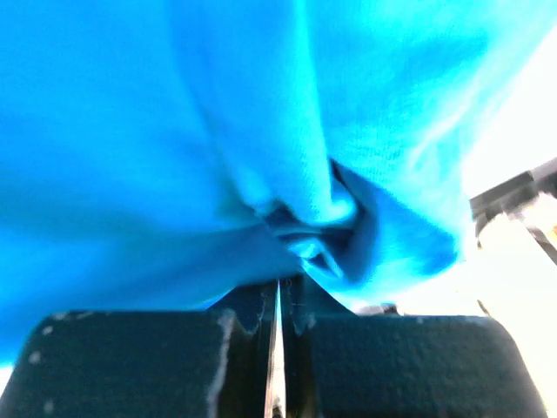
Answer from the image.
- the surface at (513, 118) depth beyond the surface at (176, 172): 67 mm
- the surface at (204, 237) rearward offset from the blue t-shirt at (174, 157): 20 mm
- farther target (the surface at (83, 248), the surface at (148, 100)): The surface at (83, 248)
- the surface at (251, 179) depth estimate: 90 mm
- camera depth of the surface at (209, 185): 90 mm
